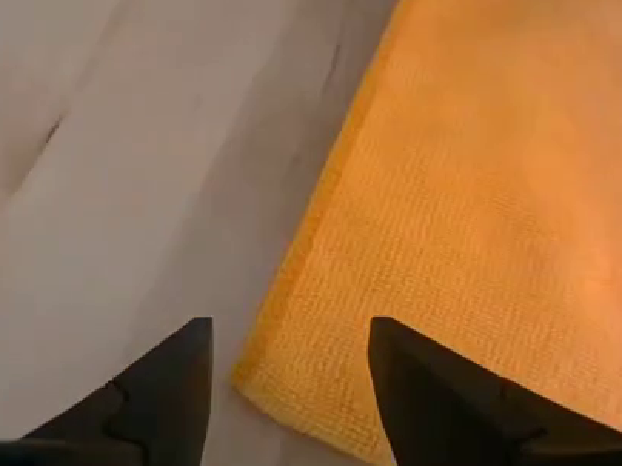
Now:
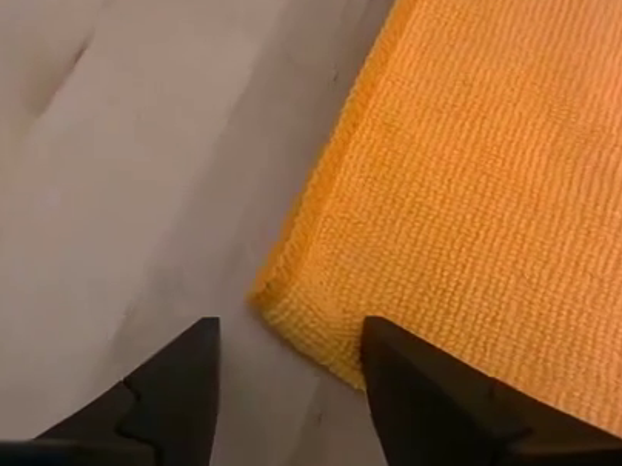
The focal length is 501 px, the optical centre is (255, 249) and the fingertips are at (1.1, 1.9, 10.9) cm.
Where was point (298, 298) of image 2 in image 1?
[274, 372]
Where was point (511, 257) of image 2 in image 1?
[461, 331]
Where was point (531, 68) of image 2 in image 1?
[475, 158]
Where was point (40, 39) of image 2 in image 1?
[14, 114]
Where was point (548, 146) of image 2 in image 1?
[491, 231]
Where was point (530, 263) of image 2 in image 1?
[477, 337]
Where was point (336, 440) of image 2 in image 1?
out of view
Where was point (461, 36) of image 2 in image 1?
[415, 126]
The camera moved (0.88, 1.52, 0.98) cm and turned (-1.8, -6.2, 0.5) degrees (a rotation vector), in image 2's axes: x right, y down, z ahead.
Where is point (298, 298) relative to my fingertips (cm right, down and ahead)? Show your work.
Match in image 1: (274, 372)
Lens distortion: small
With the camera's turn undone = (274, 372) rotated by (1.8, 6.2, -0.5) degrees = (329, 356)
Shift in y = 356 - 298 = 58 px
Pixels from centre = 356 - 249 = 107 px
Depth = (focal length * move down - pixels from centre * move ahead) / shift = (501 * 1.52 - 107 * 0.98) / 58 = (761.52 - 104.86) / 58 = 656.66 / 58 = 11.3 cm
Right of the camera = (x - centre x) * depth / focal length = (298 - 255) * 11.3 / 501 = 1.0 cm
Down from the camera = (y - centre y) * depth / focal length = (298 - 249) * 11.3 / 501 = 1.1 cm
Offset = (right, down, depth) - fingertips = (1.0, 1.1, 11.3) - (1.1, 1.9, 10.9) = (-0.1, -0.8, 0.4) cm
Would closing now pinch that exact spot? maybe
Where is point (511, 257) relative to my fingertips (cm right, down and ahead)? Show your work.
Match in image 1: (461, 331)
Lens distortion: small
With the camera's turn undone = (461, 331) rotated by (1.8, 6.2, -0.5) degrees = (527, 317)
Shift in y = 317 - 257 = 60 px
Pixels from centre = 317 - 249 = 68 px
Depth = (focal length * move down - pixels from centre * move ahead) / shift = (501 * 1.52 - 68 * 0.98) / 60 = (761.52 - 66.64) / 60 = 694.88 / 60 = 11.6 cm
Right of the camera = (x - centre x) * depth / focal length = (511 - 255) * 11.6 / 501 = 5.9 cm
Down from the camera = (y - centre y) * depth / focal length = (257 - 249) * 11.6 / 501 = 0.2 cm
Offset = (right, down, depth) - fingertips = (5.9, 0.2, 11.6) - (1.1, 1.9, 10.9) = (4.8, -1.7, 0.7) cm
Would closing now pinch that exact spot? maybe
